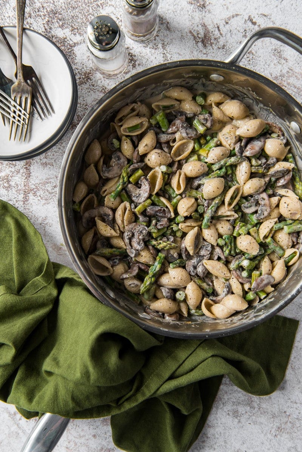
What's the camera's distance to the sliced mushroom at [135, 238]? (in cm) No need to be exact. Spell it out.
fifty-two centimetres

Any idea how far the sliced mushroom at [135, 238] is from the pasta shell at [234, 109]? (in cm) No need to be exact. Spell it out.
eighteen centimetres

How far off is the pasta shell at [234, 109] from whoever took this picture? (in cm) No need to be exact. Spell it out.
fifty-one centimetres

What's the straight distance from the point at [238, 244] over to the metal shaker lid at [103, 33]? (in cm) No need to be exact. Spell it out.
twenty-seven centimetres

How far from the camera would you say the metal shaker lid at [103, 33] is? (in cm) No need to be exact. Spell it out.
forty-nine centimetres

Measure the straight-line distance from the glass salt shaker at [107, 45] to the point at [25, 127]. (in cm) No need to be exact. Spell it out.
thirteen centimetres

